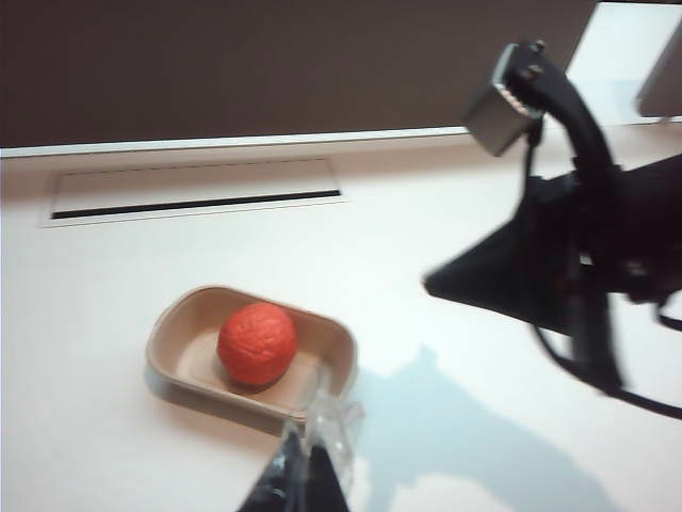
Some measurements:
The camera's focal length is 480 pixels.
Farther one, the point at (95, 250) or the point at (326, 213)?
the point at (326, 213)
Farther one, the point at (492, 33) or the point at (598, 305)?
the point at (492, 33)
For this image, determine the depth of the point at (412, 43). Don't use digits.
sixty-nine centimetres
